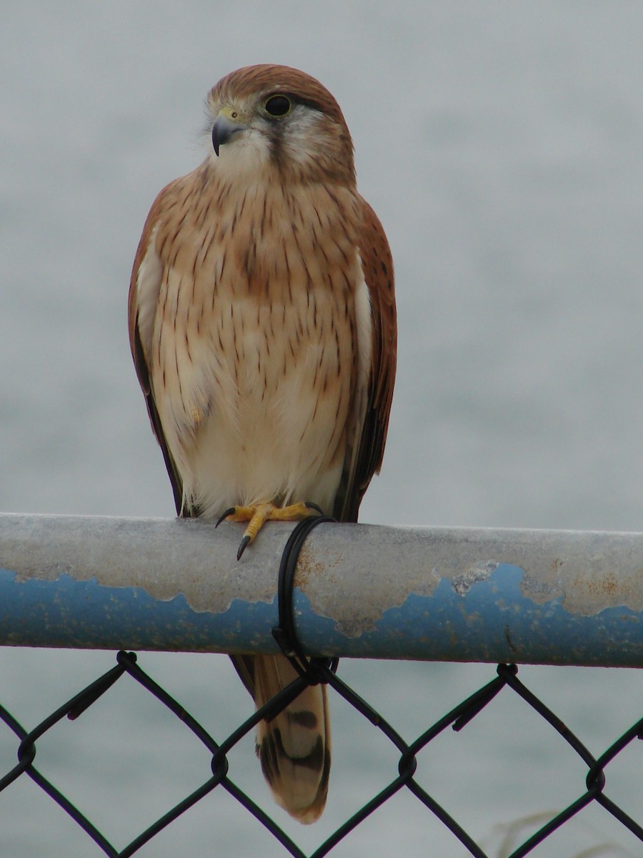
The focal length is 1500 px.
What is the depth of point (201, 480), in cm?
58.8
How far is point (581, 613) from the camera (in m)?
0.329
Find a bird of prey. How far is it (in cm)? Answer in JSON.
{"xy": [268, 348], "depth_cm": 54.9}
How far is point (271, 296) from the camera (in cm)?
54.6
